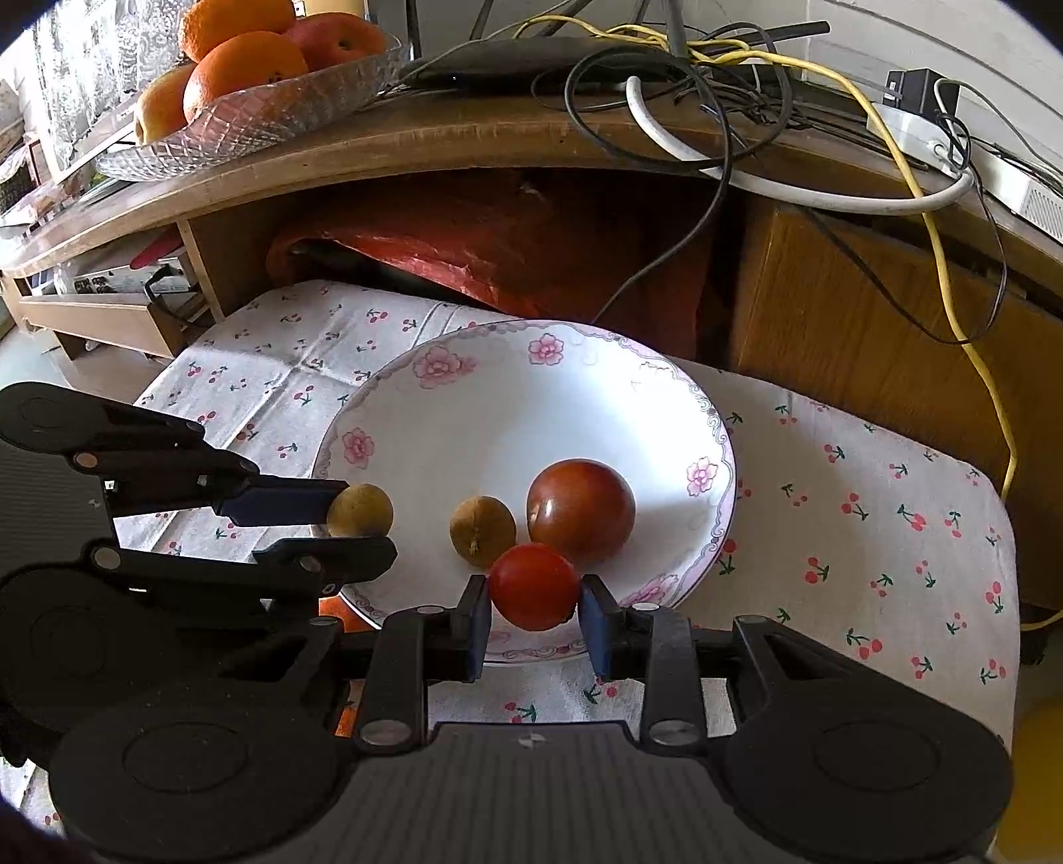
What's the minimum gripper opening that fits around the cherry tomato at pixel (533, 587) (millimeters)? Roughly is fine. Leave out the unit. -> 28
